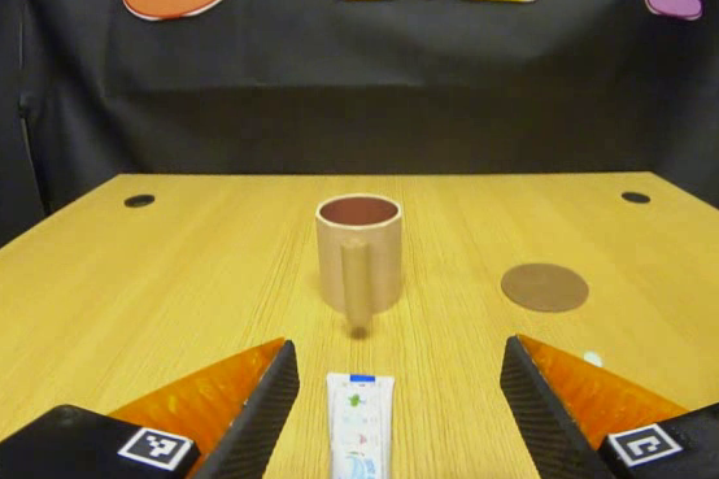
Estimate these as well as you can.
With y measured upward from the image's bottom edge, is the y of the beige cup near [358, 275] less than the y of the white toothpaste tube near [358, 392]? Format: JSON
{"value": "no"}
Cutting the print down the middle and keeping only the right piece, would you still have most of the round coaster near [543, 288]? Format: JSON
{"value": "yes"}
